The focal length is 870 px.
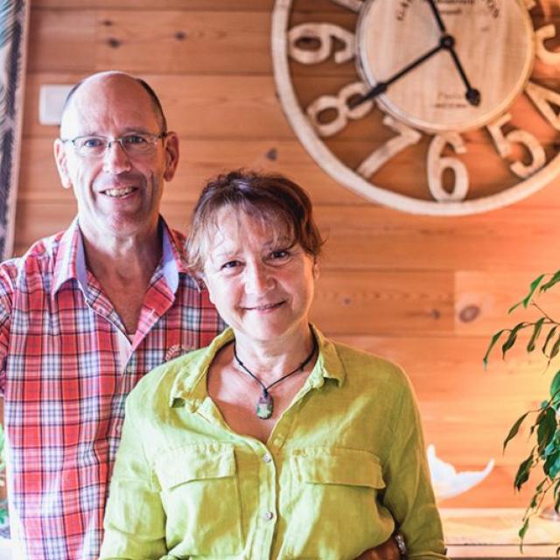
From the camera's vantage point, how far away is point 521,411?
2219mm

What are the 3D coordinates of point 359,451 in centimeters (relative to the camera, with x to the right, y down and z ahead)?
(11, 24, 124)

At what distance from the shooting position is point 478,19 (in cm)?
217

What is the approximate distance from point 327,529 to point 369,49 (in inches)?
52.5

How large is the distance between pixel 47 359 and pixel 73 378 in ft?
0.18

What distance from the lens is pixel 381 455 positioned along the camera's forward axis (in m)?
1.27

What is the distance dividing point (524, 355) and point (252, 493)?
3.94ft

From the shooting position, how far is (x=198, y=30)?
219 cm

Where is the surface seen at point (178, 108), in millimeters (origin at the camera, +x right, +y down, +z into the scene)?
(-254, -432, 2193)

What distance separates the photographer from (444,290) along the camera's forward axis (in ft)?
7.25

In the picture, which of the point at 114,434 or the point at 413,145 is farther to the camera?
the point at 413,145

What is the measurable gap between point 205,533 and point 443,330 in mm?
1149

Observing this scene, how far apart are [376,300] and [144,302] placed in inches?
31.4

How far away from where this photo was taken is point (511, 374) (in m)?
2.21

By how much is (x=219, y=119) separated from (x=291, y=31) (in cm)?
28

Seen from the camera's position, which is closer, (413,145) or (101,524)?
(101,524)

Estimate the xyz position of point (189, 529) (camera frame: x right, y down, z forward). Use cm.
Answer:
(-13, 35, 122)

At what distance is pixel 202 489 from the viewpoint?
1.22 metres

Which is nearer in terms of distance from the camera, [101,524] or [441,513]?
[101,524]

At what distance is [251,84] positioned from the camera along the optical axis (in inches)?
86.3

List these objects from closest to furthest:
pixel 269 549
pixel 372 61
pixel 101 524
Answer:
pixel 269 549
pixel 101 524
pixel 372 61

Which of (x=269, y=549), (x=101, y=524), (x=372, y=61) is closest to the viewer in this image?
(x=269, y=549)

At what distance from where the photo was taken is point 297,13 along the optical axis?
217cm
